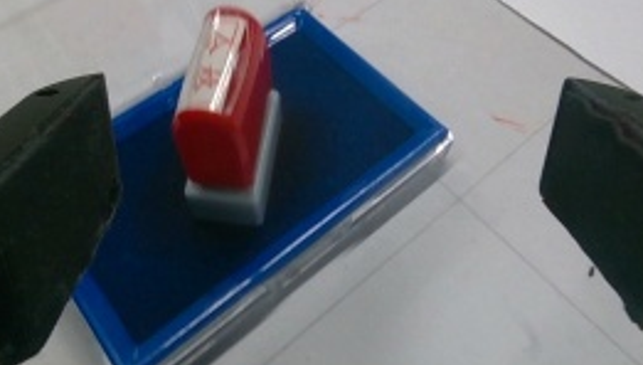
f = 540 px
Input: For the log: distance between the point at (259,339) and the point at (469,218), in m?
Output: roughly 0.084 m
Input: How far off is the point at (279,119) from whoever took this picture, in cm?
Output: roughly 19.1 cm
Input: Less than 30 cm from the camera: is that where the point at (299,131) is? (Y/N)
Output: Y
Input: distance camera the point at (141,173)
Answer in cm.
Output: roughly 18.2 cm
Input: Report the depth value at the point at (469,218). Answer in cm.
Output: roughly 19.4 cm
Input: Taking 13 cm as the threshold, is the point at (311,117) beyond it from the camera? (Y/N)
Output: Y
